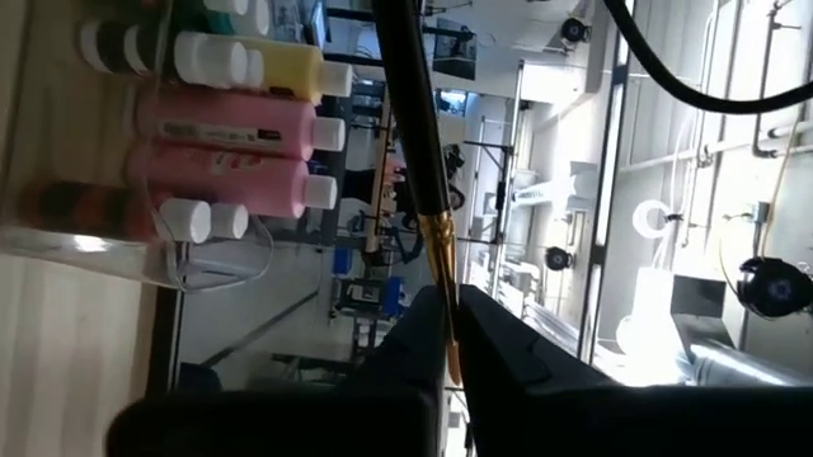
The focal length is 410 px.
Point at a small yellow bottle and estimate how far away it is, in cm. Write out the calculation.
Location: (302, 76)
Endpoints: (285, 96), (294, 43)
Apparent size = sqrt((294 - 285)^2 + (96 - 43)^2) = 54 px
True size: about 4.3 cm
Depth = focal length * true size / apparent size = 410 * 4.3 / 54 = 32.6 cm
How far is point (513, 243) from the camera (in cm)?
298.6
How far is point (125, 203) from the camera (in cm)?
24.1
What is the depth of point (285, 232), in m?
3.167
